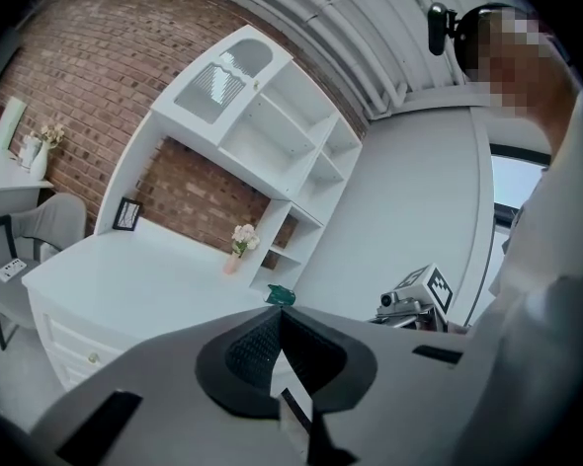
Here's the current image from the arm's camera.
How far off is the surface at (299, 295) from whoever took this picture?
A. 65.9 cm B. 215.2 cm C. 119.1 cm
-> C
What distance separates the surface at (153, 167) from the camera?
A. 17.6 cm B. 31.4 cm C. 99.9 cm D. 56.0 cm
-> D
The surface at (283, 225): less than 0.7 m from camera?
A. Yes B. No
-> B
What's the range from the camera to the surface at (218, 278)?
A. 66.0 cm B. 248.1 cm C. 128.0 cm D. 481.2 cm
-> A
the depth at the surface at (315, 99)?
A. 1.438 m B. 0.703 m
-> B
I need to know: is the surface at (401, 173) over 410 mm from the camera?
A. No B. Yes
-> B
